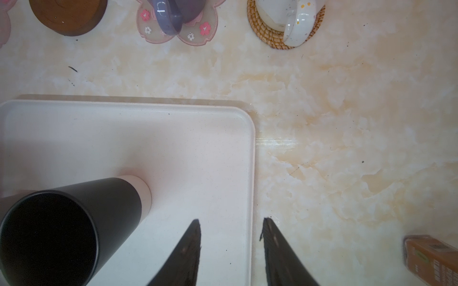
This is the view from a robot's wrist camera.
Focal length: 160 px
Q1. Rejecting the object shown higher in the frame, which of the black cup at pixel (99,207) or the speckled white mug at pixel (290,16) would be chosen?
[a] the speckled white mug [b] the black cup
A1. [b]

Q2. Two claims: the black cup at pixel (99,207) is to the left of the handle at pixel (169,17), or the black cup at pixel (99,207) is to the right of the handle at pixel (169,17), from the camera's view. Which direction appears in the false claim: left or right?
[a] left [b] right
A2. [b]

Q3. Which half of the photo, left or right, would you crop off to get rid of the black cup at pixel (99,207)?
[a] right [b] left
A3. [b]

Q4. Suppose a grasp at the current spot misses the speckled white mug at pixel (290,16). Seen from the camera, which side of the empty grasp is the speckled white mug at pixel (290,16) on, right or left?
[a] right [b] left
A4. [a]

